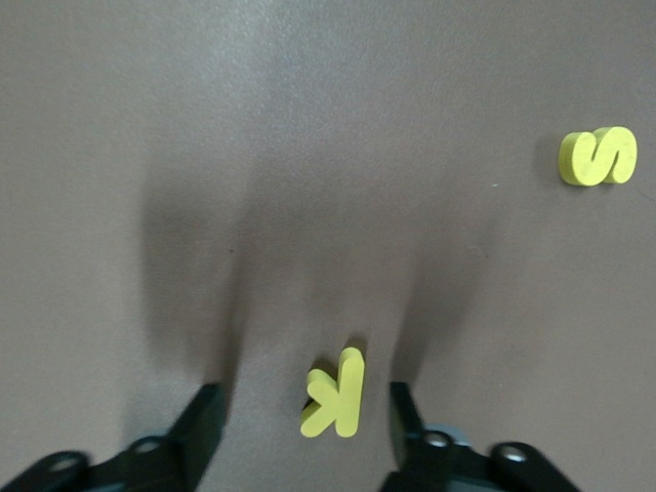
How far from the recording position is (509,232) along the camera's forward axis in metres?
0.146

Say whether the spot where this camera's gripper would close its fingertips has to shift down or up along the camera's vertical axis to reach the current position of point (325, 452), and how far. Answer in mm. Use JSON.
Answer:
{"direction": "down", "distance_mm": 18}

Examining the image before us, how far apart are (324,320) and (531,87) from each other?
109 millimetres

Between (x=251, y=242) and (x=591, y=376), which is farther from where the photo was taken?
(x=591, y=376)

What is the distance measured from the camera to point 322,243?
14.1cm

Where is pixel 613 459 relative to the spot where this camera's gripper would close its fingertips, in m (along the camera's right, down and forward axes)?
(0.133, 0.028, 0.007)

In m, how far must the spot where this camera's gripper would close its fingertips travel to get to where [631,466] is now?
0.145

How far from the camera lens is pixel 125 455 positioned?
109mm

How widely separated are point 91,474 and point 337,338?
0.084 metres

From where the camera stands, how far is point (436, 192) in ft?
0.461

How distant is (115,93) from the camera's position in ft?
0.410

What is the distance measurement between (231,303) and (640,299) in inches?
6.27

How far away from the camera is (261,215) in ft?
0.448

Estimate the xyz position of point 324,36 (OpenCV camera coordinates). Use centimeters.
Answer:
(-0.2, -6.9, 12.7)

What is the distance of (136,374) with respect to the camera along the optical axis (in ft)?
0.472

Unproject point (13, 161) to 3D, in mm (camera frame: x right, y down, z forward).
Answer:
(-102, -29, 126)

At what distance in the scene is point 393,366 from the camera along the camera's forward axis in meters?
0.153

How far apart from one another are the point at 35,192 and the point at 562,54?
0.598 feet

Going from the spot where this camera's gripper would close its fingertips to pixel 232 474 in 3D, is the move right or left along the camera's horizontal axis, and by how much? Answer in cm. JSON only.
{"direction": "left", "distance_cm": 2.9}

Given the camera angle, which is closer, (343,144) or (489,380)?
(343,144)

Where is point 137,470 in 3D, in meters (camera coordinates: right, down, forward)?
(-0.049, 0.056, 0.101)

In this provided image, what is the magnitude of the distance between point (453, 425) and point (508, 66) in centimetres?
13.7

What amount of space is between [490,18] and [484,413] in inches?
5.77

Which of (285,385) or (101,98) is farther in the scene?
(285,385)

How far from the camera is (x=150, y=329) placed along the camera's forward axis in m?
0.141
